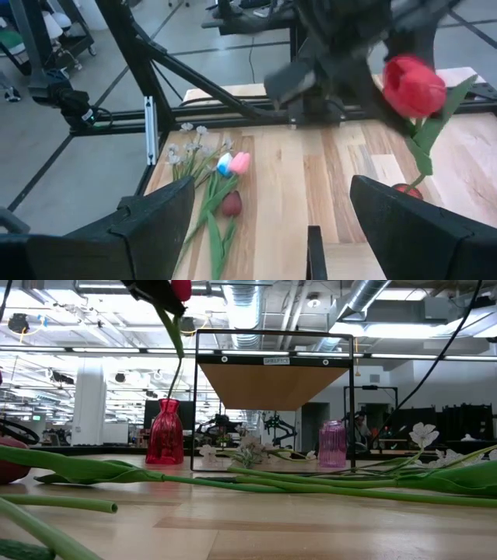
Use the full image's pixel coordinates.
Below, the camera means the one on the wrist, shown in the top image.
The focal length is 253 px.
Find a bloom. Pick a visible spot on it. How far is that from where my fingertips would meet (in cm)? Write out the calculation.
Where the fingertips would meet: pixel (273, 184), depth ~ 10.9 cm
Bloom: pixel (411, 84), depth ~ 18.2 cm
Ahead = object depth - fingertip depth = 18.2 - 10.9 = 7.3 cm
Right of the fingertips ~ 10.8 cm
Down from the fingertips ~ -6.0 cm
Straight-line distance = sqrt(ahead**2 + right**2 + down**2) = sqrt(7.3**2 + 10.8**2 + (-6.0)**2) = 14.4 cm
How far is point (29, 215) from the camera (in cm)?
158.0
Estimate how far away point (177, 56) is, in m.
2.908
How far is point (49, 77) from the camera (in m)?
0.568
